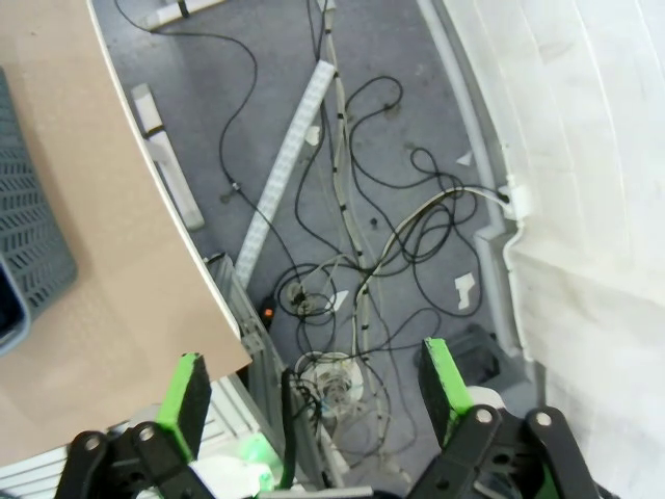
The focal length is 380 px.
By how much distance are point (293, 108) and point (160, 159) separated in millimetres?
468

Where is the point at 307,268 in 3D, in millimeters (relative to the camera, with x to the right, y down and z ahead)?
(-87, 28, 1301)

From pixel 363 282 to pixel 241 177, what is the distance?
0.560 metres

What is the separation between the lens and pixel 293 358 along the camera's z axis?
1.360m

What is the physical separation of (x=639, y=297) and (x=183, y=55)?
5.085ft

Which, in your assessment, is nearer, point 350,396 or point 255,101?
point 255,101

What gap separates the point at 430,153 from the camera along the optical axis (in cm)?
130.0

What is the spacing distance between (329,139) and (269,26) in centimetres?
45.1

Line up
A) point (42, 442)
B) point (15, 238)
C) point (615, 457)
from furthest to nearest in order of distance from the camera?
point (615, 457)
point (42, 442)
point (15, 238)

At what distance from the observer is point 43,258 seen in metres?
0.273

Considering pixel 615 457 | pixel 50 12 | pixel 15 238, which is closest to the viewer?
pixel 15 238

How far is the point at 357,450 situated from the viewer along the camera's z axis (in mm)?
1532

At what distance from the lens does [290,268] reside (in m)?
1.289

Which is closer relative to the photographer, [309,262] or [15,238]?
[15,238]

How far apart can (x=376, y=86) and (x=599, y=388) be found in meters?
1.325

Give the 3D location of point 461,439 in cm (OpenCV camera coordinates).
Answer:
(3.1, 4.3, 8.1)

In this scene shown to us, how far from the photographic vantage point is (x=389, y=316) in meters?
1.406

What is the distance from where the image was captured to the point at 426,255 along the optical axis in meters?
1.382

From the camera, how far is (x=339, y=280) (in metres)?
1.333

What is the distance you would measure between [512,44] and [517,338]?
3.887 ft

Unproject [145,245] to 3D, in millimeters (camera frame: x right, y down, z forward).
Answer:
(-188, -15, 350)

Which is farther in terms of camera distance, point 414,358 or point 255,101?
point 414,358

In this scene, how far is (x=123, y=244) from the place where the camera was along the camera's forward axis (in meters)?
0.344
